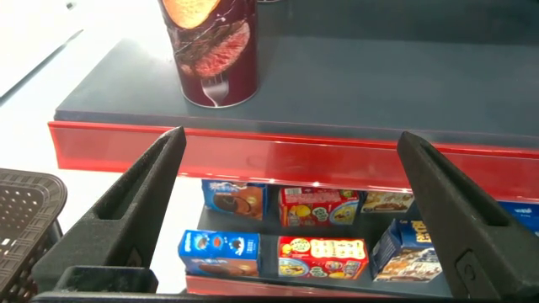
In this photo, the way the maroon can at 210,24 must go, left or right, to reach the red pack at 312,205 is right.
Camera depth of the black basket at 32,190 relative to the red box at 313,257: closer.
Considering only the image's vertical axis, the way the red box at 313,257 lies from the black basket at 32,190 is down.
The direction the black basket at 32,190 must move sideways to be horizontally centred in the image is right.
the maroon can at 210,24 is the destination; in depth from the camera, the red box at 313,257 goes closer
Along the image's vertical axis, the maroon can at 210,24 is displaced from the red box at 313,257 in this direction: up.
